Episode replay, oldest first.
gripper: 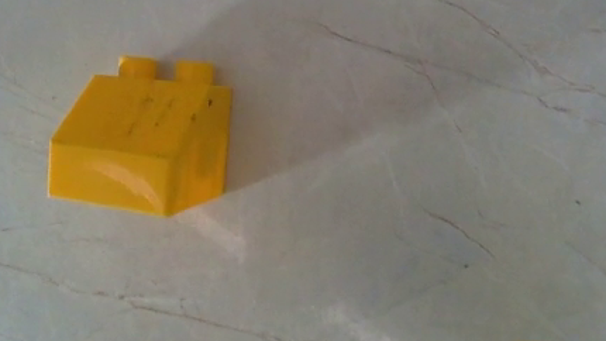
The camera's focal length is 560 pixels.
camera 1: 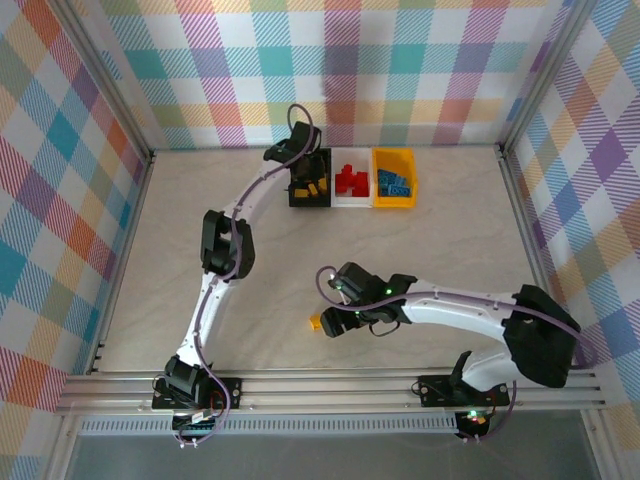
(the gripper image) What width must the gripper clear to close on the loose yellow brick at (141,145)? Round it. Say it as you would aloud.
Four centimetres.

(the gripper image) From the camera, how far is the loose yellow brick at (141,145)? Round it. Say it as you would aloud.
Twelve centimetres.

